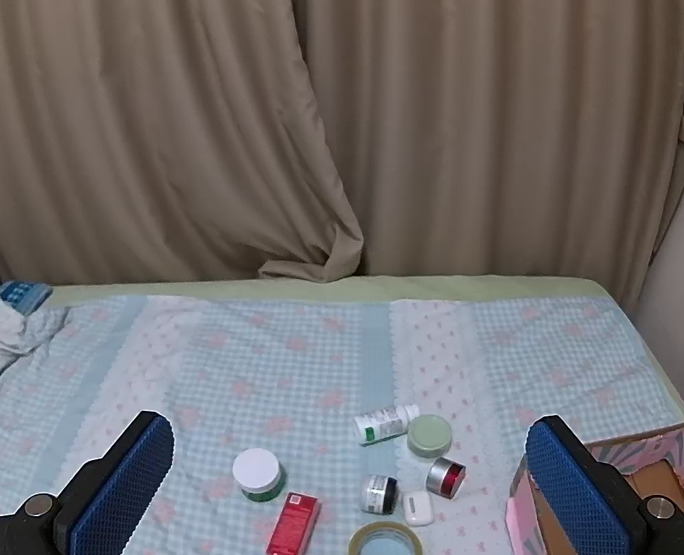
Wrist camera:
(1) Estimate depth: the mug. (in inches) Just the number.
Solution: no mug visible
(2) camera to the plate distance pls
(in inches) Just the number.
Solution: not visible
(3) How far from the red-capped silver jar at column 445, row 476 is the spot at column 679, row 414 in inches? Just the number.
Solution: 20.3
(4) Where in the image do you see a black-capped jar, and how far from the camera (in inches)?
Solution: column 379, row 493, 20.6 in
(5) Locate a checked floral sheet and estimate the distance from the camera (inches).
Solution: column 283, row 358, 33.1 in
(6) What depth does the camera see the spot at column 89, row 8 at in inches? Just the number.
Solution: 28.5
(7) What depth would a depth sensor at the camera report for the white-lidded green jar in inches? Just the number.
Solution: 22.3
